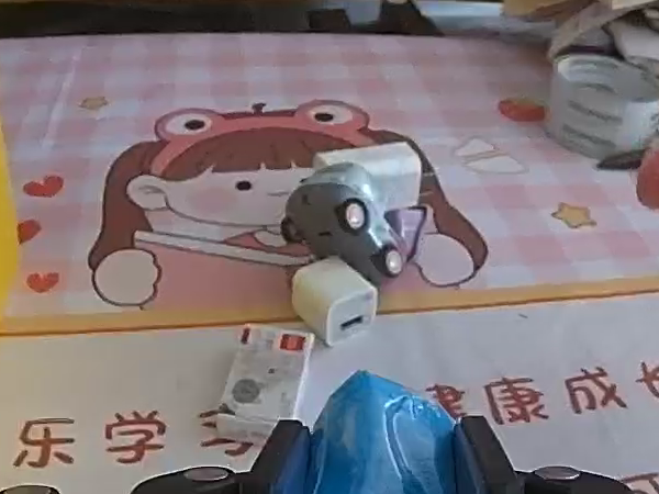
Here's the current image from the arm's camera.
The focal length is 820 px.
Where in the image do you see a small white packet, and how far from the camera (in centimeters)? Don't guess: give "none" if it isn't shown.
(266, 378), 32.2 cm
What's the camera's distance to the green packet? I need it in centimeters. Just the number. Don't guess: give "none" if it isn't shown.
none
